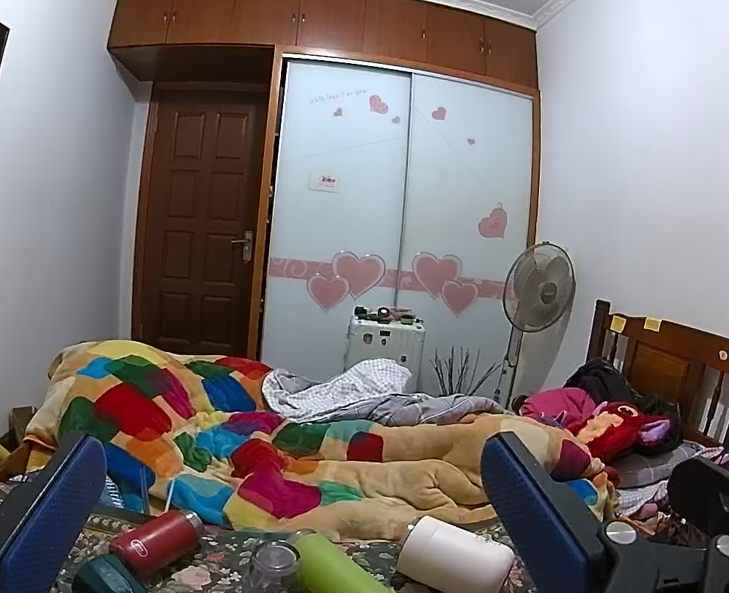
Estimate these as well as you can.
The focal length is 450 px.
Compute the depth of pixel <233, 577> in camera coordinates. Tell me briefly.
The z-distance from the camera to pixel <233, 577> is 0.47 m.
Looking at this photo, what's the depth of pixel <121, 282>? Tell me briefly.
Measured from the camera, pixel <121, 282> is 2.84 m away.
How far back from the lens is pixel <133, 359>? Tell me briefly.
From the lens, pixel <133, 359> is about 1.07 m away.
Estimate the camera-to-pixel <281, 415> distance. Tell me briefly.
Along the camera's viewing axis, pixel <281, 415> is 1.18 m out.
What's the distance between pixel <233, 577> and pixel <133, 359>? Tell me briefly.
The distance of pixel <233, 577> from pixel <133, 359> is about 0.78 m.
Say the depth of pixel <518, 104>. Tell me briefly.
The z-distance from the camera to pixel <518, 104> is 2.49 m.
